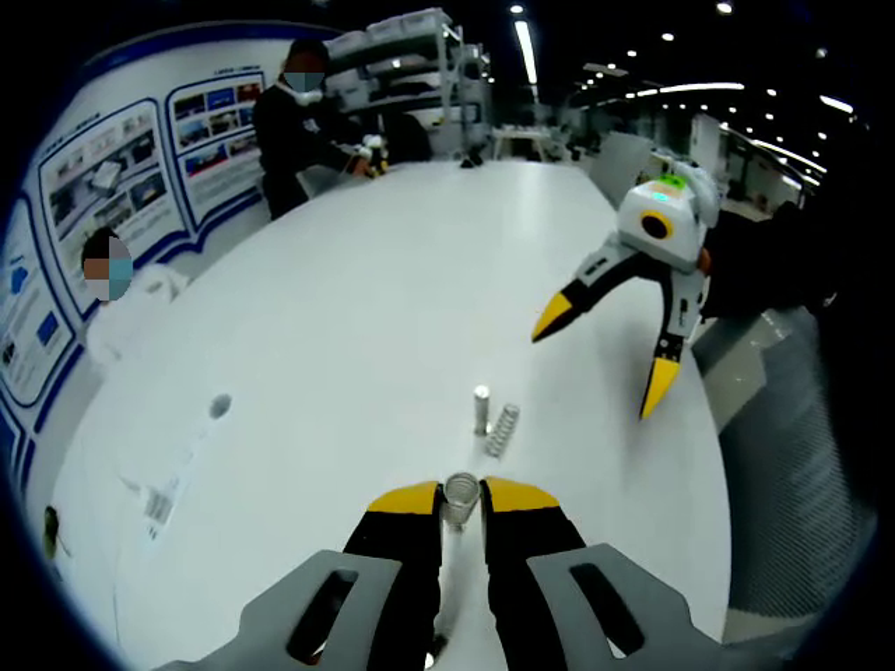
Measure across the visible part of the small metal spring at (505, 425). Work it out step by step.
Physical size ≈ 5.2 cm
Edge pixels: (490, 455), (516, 405)
Size in pixels = √((516 - 490)² + (455 - 405)²) = 56 px
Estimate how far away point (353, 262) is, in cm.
54.4
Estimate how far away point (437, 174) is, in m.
1.156
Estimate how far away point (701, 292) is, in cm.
18.2
